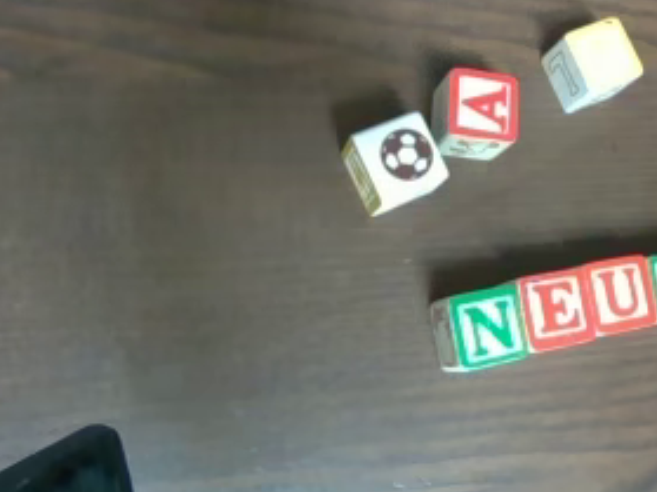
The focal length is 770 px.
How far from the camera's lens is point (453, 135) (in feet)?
1.010

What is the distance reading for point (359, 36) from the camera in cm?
34.0

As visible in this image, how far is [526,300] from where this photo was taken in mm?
299

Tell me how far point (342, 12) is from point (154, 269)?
0.444ft

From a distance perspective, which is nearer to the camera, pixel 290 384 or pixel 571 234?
pixel 290 384

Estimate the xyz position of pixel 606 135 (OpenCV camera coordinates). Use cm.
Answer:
(13.3, -5.3, 34.8)

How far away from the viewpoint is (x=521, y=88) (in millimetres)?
346

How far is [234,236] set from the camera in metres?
0.320

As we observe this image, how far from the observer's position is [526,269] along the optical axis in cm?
33.3

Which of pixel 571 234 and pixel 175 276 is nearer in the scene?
pixel 175 276

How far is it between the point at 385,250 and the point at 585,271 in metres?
0.084

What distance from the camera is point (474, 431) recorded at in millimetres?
319

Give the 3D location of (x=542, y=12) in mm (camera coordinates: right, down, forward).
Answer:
(103, -113, 354)

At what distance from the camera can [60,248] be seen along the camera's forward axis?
1.025 feet

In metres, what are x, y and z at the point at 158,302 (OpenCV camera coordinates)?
(-0.062, 0.021, 0.313)

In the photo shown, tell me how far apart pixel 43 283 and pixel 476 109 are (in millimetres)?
177

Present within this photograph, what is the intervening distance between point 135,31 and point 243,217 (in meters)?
0.088

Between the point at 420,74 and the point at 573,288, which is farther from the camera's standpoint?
the point at 420,74

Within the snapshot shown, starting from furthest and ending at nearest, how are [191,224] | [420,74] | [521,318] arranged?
[420,74] > [191,224] > [521,318]

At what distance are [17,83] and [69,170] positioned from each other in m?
0.039

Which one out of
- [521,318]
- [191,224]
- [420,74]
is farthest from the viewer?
[420,74]

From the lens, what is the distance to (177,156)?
32.3cm

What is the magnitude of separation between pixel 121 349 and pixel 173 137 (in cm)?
8.4
